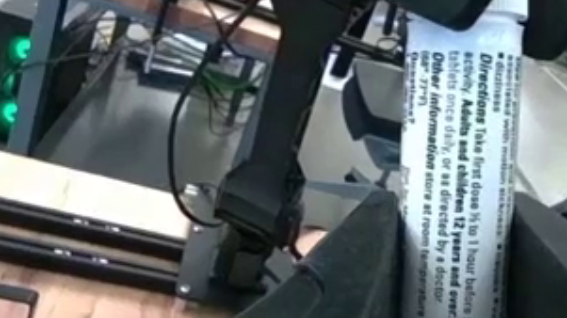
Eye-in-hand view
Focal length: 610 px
What distance separates the point at x=471, y=172 from the camera in millimeters? Return JSON.

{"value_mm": 87}

How far is the point at x=228, y=305 from me, looking through this camera in millimeters? Return JSON.

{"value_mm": 692}

How far away does the point at x=411, y=172 sit from the point where this was shot in millimeters? Return JSON.

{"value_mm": 92}

